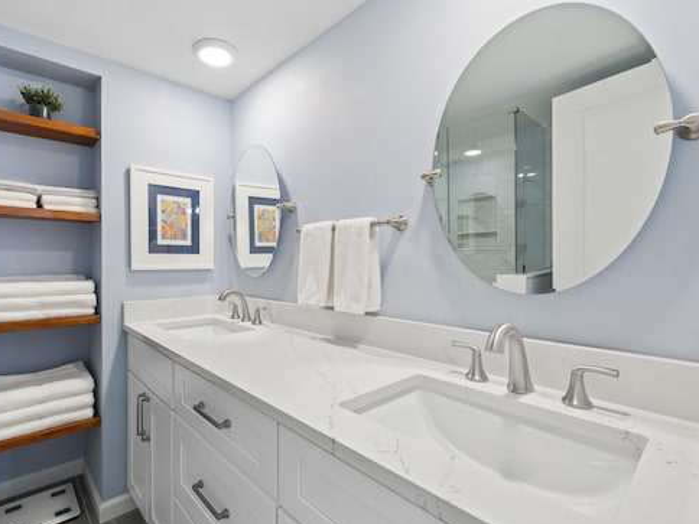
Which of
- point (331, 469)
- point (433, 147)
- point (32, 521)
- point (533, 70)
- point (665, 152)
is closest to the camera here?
point (331, 469)

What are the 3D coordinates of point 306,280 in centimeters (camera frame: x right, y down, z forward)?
(-19, 8, 148)

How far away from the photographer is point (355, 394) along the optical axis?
86 cm

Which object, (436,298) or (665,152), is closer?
(665,152)

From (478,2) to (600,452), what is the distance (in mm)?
1188

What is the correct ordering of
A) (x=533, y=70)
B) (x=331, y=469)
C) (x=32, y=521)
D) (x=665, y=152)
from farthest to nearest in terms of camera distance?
(x=32, y=521), (x=533, y=70), (x=665, y=152), (x=331, y=469)

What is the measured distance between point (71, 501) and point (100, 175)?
1.60 m

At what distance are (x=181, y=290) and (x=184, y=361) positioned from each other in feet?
2.99

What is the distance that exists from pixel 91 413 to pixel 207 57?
1772 millimetres

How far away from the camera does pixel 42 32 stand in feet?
4.74

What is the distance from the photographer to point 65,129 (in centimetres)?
154

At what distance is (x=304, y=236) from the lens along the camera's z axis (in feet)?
4.93

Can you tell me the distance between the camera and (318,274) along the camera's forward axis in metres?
1.44

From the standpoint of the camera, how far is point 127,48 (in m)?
1.58

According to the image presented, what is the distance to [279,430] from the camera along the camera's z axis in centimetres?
76

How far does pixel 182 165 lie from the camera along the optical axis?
6.28 feet

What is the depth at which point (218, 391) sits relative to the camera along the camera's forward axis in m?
0.96

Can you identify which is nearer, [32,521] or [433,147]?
[433,147]

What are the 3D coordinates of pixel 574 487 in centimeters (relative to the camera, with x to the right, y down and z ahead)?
(42, 43, 75)

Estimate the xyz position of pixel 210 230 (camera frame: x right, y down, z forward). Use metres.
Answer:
(-0.82, -0.18, 2.02)

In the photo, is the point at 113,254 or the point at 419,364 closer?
the point at 419,364

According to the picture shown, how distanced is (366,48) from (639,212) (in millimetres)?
1061

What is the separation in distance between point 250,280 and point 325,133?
2.88 feet
